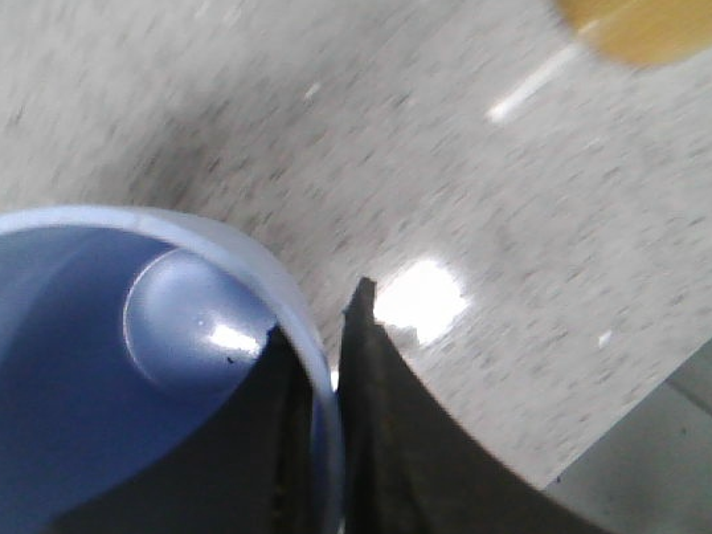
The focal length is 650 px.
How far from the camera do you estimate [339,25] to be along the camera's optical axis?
0.247 meters

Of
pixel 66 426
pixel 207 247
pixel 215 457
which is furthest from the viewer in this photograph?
pixel 66 426

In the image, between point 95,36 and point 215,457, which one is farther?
point 95,36

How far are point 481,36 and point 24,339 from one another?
194 mm

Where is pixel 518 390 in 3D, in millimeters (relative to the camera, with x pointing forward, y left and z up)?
(255, -62, -47)

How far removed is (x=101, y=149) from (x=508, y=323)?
16.9 cm

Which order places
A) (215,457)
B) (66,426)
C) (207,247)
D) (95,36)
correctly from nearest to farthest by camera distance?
(215,457)
(207,247)
(66,426)
(95,36)

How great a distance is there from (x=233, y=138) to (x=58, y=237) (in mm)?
126

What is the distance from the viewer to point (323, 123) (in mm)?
247

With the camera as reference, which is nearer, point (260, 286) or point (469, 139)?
point (260, 286)

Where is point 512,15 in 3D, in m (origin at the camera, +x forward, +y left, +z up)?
(0.252, -0.062, 0.099)

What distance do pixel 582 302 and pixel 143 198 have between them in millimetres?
173

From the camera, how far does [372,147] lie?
0.816 ft

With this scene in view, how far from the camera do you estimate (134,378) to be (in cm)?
18.5

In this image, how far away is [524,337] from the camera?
255 mm

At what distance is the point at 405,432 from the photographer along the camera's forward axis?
8.2 centimetres

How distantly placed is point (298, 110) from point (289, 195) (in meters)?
0.033

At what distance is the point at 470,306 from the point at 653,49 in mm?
115

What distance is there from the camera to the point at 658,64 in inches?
9.85

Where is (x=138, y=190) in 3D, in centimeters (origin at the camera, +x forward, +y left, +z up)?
(24.3, 8.3, 2.9)

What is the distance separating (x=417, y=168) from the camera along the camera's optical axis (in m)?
0.250

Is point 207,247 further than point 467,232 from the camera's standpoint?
No

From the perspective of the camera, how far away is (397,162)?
9.81 inches
